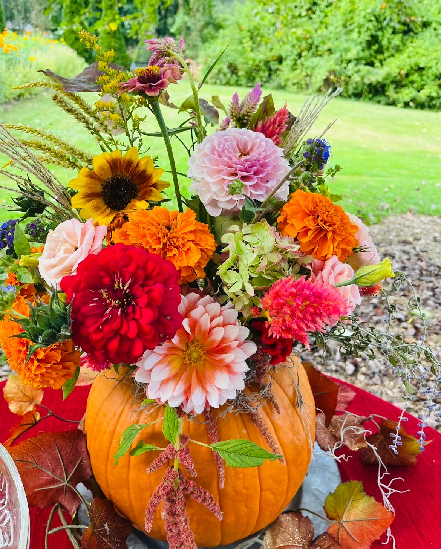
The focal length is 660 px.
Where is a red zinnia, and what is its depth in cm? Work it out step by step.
Pixel: (122, 304)
Edge pixels: (89, 362), (152, 253)
Span in pixels = sqrt((152 - 89)^2 + (362 - 253)^2) = 126 px
Actual span: about 10.2 cm
Depth = focal length * actual span / span in pixels = 660 * 10.2 / 126 = 53.4 cm
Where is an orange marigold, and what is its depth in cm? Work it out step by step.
Pixel: (171, 239)
Edge pixels: (128, 220), (211, 256)
Span in pixels = sqrt((211 - 128)^2 + (256 - 220)^2) = 90 px
Actual span: about 8.0 cm
Depth = focal length * actual span / span in pixels = 660 * 8.0 / 90 = 58.7 cm
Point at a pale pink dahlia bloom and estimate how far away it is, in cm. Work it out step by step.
Pixel: (199, 358)
Edge pixels: (164, 402), (235, 311)
Span in pixels = sqrt((235 - 164)^2 + (402 - 311)^2) = 115 px
Actual span: about 10.7 cm
Depth = focal length * actual span / span in pixels = 660 * 10.7 / 115 = 61.4 cm
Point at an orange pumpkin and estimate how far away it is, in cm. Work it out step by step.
Pixel: (240, 486)
Edge pixels: (90, 453), (309, 461)
Span in pixels = sqrt((309 - 90)^2 + (461 - 453)^2) = 219 px
Actual span: about 23.4 cm
Depth = focal length * actual span / span in pixels = 660 * 23.4 / 219 = 70.5 cm
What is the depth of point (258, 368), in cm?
67.7
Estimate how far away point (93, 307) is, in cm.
54.1
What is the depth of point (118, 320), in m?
0.53
